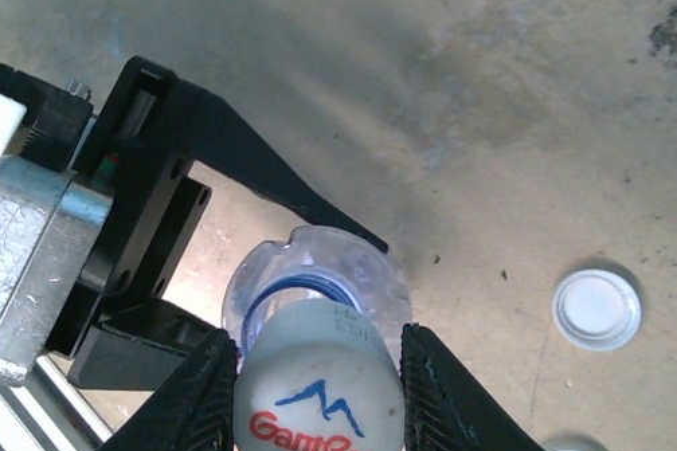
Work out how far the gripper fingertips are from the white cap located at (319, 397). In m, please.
0.013 m
